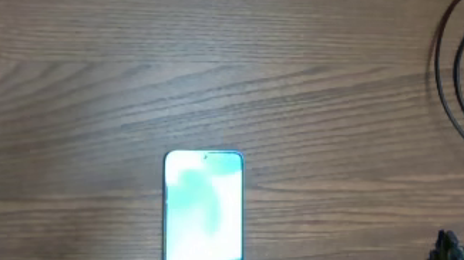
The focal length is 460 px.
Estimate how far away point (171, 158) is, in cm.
43.5
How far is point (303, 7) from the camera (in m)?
0.492
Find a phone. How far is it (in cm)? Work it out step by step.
Pixel: (204, 172)
Opposite edges: (164, 237), (242, 237)
Apparent size = 242 - 164 = 78 px
Actual size ≈ 7.4 cm
Distance from the camera = focal length × actual size / apparent size = 460 × 7.4 / 78 = 43.6 cm
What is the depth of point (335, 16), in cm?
50.0
